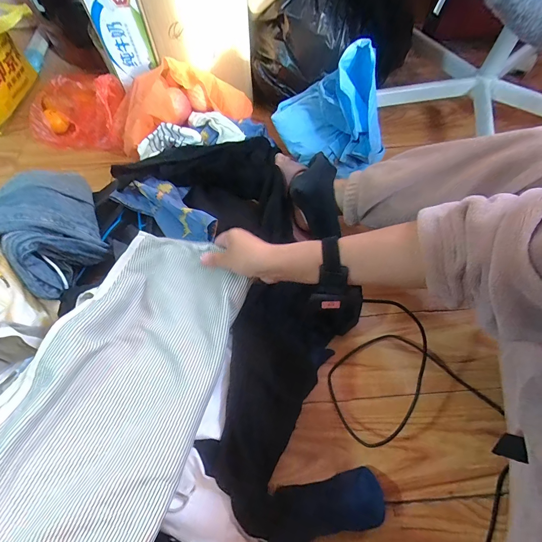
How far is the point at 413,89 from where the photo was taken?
77.2cm

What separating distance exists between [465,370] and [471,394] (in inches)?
1.57

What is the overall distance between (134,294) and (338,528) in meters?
0.448

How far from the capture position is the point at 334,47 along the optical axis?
2.291 feet

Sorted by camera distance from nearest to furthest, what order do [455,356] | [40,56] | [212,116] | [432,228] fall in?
[432,228], [455,356], [212,116], [40,56]

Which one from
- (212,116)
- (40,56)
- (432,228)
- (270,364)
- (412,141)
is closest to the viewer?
(432,228)

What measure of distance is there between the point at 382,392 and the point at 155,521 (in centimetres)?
39.6

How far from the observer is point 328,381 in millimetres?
559

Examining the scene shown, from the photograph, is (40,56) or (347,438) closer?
(347,438)

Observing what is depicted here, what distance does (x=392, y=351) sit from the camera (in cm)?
57.8

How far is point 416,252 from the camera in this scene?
1.093ft

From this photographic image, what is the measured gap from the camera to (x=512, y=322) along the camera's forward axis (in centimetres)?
28.6

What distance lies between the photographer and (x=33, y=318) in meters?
0.504

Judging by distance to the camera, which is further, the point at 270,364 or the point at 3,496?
the point at 270,364

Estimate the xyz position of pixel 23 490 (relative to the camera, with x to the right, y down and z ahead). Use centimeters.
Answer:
(-23.4, 20.7, 29.5)

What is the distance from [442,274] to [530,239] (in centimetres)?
8.6

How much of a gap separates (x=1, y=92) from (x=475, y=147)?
1119mm

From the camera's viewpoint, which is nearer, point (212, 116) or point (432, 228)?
point (432, 228)

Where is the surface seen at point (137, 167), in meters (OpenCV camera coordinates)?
(-0.269, -0.209, 0.628)

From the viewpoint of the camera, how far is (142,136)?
655 mm

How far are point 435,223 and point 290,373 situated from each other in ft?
1.002

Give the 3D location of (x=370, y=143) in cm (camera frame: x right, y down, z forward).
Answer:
(22.1, -28.4, 69.5)

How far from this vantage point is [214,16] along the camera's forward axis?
887 mm
